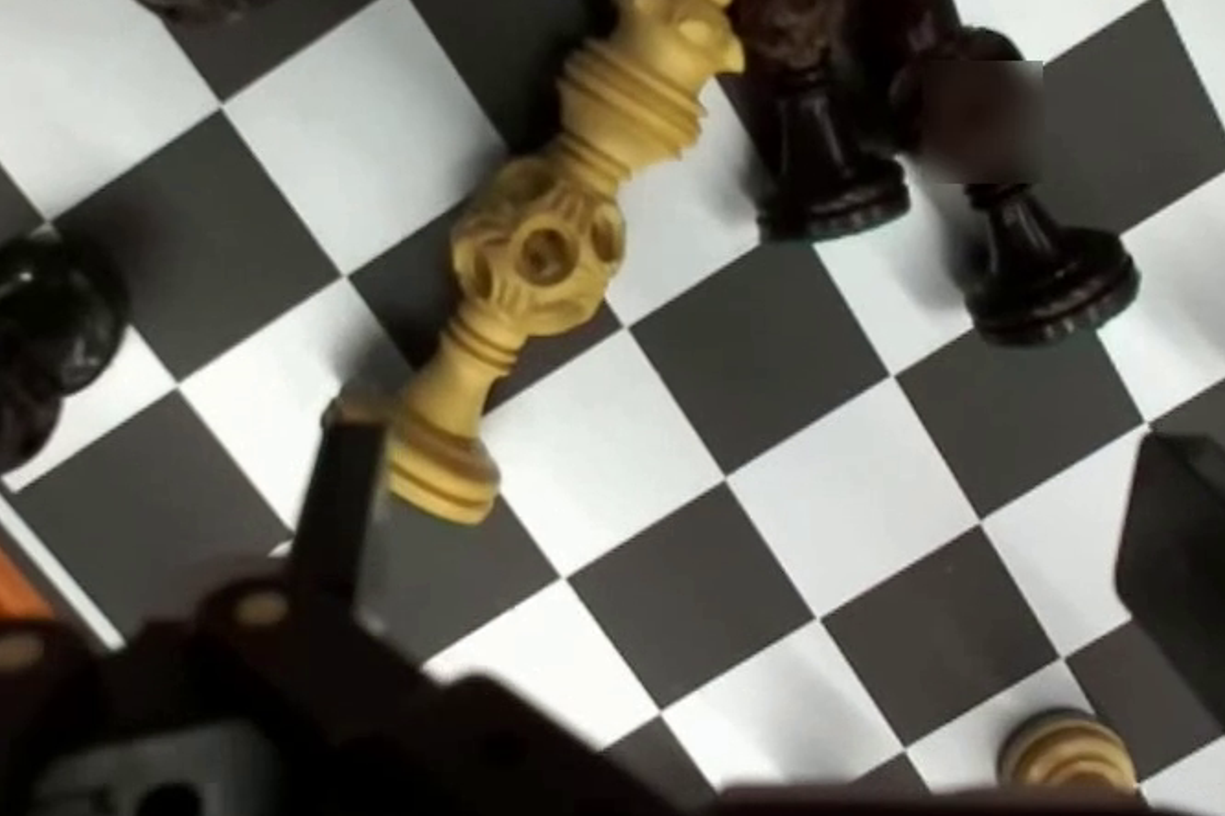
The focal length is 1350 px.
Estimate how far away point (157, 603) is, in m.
0.27
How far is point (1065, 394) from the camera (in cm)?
27.4
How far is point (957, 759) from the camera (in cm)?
29.8
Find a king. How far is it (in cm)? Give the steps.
Pixel: (543, 232)
Edges: (481, 190), (617, 267)
Apparent size = sqrt((617 - 481)^2 + (267 - 190)^2) = 156 px
Real size: about 2.8 cm
Depth = focal length * real size / apparent size = 1350 * 2.8 / 156 = 24.2 cm
